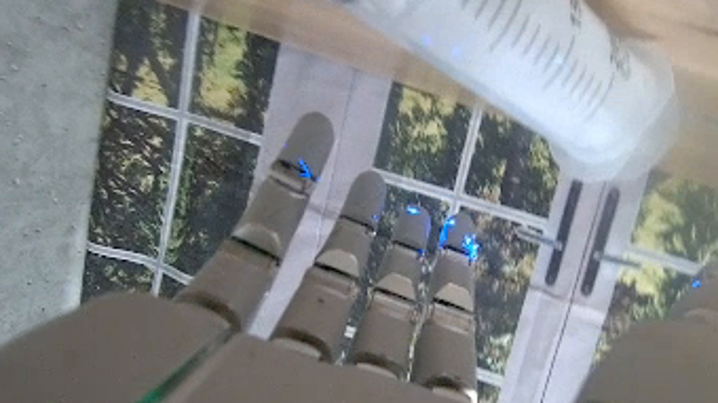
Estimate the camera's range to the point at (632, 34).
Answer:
The depth is 21.0 centimeters.
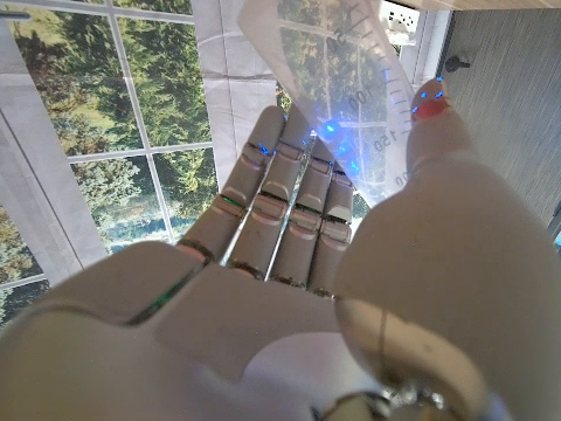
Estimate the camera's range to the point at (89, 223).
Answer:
The depth is 54.7 centimeters.
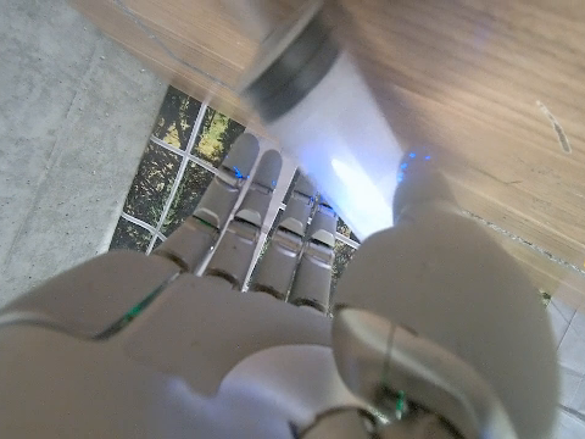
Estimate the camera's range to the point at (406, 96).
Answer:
The depth is 15.7 centimeters.
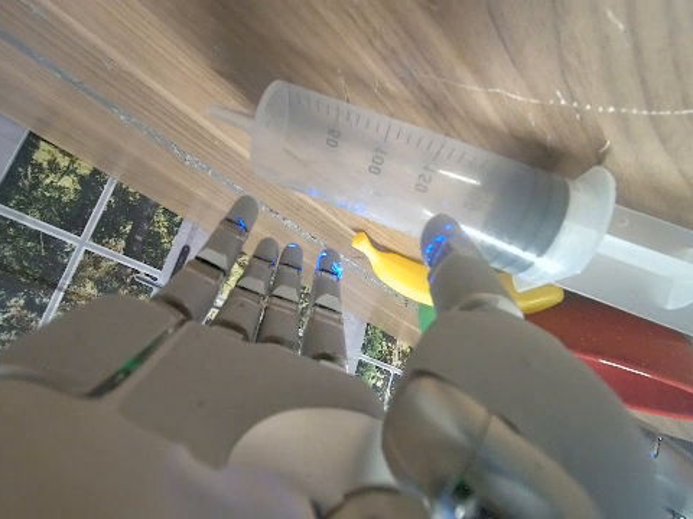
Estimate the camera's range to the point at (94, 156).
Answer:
The depth is 40.9 centimeters.
